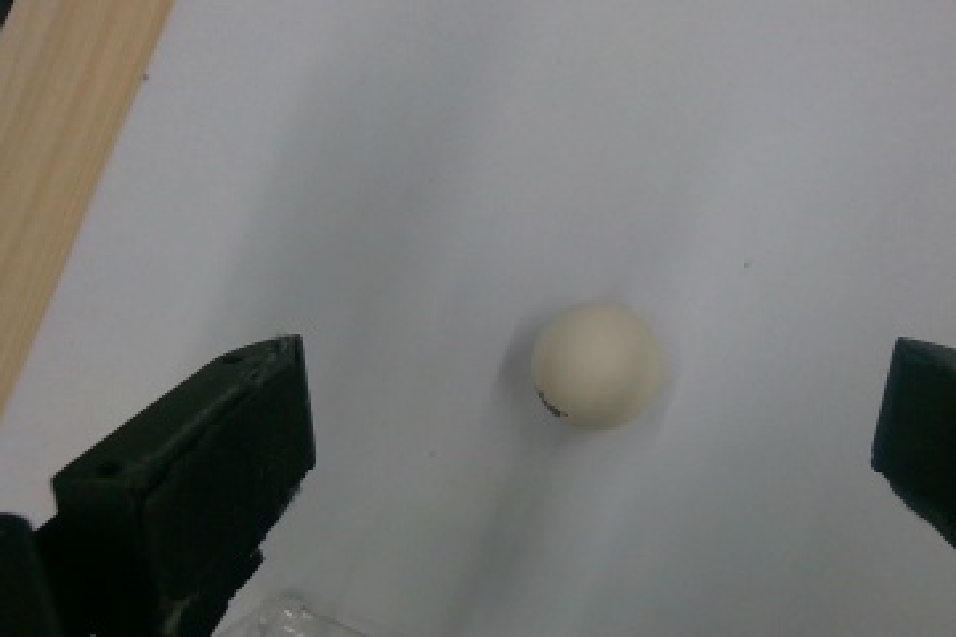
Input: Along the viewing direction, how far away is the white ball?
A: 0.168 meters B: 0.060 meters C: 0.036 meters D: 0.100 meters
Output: A
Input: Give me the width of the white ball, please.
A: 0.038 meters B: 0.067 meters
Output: A
